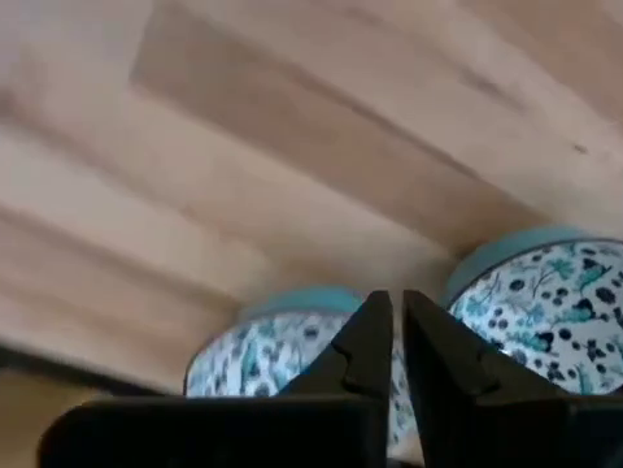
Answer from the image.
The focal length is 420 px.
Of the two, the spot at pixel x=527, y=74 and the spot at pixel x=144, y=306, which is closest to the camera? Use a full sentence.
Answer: The spot at pixel x=527, y=74 and the spot at pixel x=144, y=306 differ in depth, and the closer of them is the spot at pixel x=527, y=74.
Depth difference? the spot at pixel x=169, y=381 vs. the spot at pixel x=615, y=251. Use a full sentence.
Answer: The front-to-back separation from the spot at pixel x=615, y=251 back to the spot at pixel x=169, y=381 is 9.8 cm.
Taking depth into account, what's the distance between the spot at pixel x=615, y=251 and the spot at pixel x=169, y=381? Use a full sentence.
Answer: The estimated distance from the spot at pixel x=169, y=381 to the spot at pixel x=615, y=251 is 27.1 cm.
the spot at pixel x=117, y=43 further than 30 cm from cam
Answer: No
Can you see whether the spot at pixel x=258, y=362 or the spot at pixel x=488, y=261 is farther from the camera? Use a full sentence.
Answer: Of the pair the spot at pixel x=258, y=362 and the spot at pixel x=488, y=261, the one farther out is the spot at pixel x=258, y=362.
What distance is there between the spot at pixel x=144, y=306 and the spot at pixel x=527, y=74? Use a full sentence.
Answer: Between the spot at pixel x=144, y=306 and the spot at pixel x=527, y=74, the distance is 23.7 cm.
